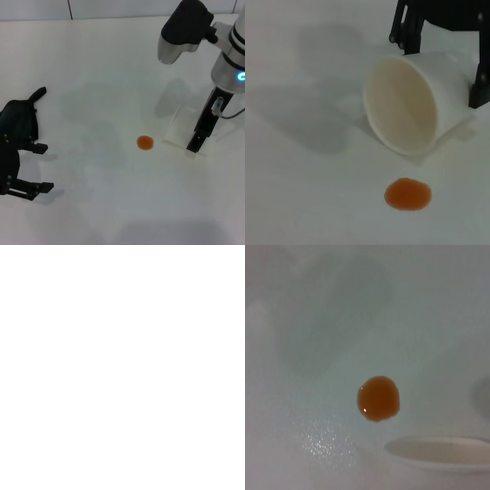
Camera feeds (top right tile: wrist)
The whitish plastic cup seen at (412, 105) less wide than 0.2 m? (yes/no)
Yes

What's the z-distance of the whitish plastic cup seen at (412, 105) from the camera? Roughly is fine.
~0.38 m

